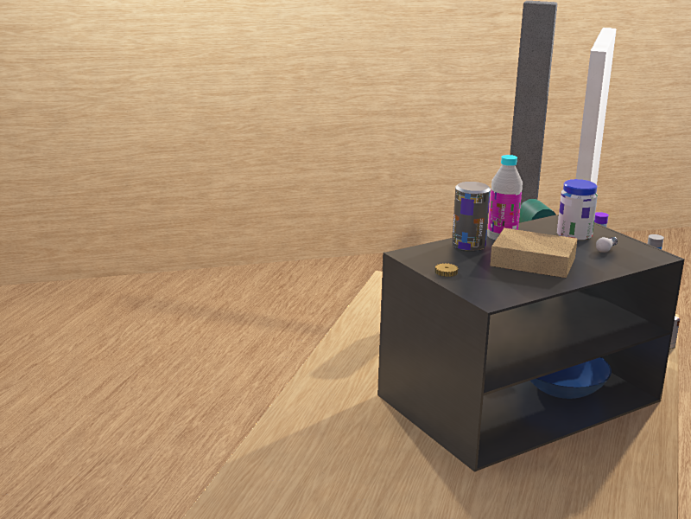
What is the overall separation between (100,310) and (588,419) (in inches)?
99.24

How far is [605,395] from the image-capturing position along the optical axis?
1928mm

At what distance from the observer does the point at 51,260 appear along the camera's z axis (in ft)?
13.491

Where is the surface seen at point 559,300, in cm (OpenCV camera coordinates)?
(44.6, 8.6, 198.7)

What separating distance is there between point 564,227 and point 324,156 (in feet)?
8.169

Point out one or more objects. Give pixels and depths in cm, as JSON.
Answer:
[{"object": "gear", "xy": [446, 270], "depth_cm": 170.5}, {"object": "jar", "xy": [577, 209], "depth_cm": 185.1}]

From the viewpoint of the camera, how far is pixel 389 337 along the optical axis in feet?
6.034

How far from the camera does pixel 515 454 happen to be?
1.726 meters

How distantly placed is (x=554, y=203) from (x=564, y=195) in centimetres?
290.5

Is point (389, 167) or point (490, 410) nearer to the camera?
point (490, 410)

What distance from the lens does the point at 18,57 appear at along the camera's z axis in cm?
377.2

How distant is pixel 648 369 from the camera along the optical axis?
1.928 metres

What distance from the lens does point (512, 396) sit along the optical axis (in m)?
1.917

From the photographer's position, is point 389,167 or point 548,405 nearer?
point 548,405

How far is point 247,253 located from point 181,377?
107.1cm

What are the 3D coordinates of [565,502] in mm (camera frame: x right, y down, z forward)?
(371, 409, 1605)

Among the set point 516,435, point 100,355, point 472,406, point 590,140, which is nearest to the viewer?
point 472,406

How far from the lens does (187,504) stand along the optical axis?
8.889ft
